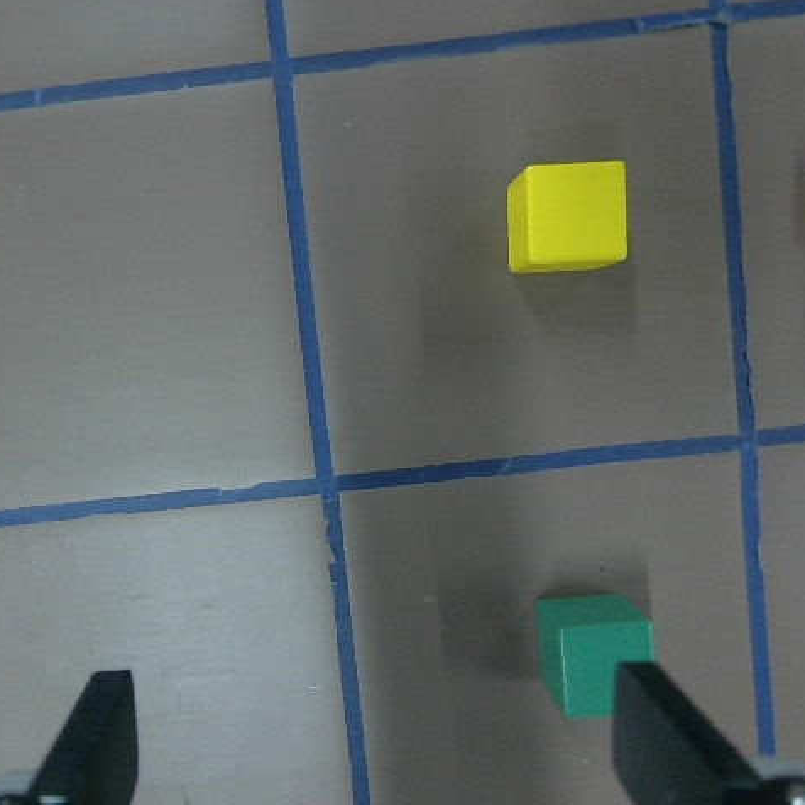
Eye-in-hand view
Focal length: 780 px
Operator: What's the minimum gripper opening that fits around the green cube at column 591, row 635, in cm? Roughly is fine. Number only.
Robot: 6
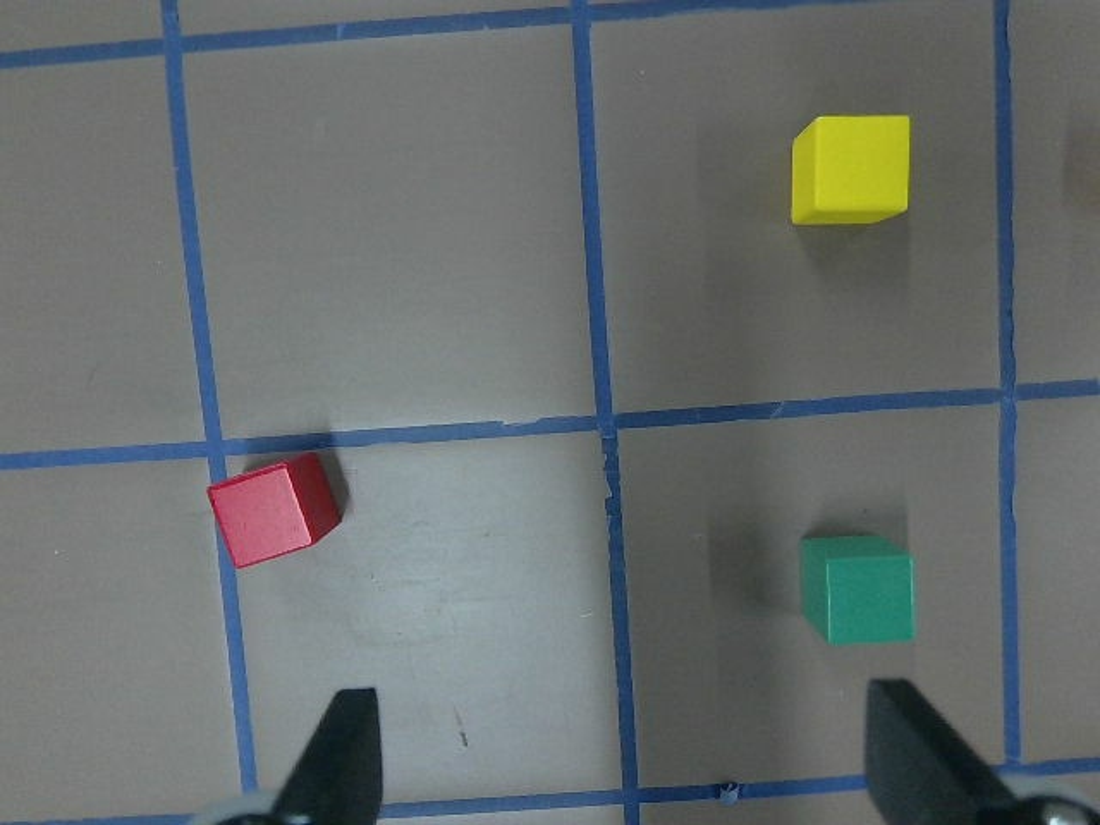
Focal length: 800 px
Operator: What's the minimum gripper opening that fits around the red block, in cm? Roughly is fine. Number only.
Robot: 6
